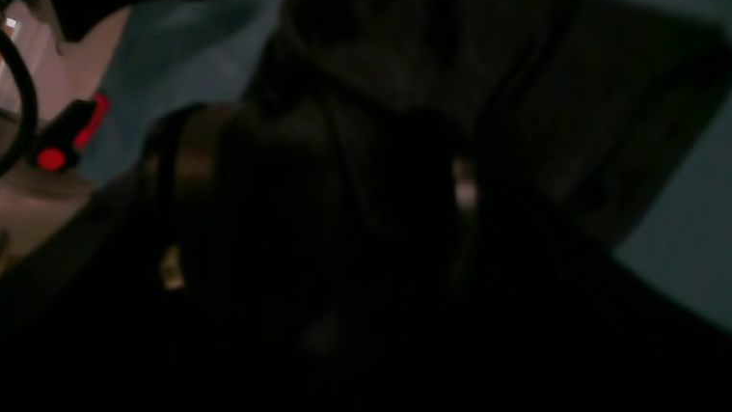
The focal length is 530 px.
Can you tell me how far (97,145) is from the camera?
428 millimetres

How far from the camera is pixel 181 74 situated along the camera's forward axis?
353 mm

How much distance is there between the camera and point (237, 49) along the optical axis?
30.9cm

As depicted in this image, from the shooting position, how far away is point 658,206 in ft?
0.454

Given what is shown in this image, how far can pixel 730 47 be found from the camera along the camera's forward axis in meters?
0.140

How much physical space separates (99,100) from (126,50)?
0.169 ft

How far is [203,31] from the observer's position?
34.4cm

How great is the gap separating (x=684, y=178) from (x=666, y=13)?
0.046 m

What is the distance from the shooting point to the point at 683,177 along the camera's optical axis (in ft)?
0.458

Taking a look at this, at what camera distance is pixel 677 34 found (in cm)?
14.2

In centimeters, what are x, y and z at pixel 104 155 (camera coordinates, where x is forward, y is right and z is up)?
(41.6, -21.5, 4.1)

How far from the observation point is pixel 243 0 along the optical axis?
12.42 inches

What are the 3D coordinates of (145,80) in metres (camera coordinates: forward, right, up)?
(0.392, -0.173, 0.098)

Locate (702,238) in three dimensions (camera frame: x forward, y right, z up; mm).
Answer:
(137, 82, -7)
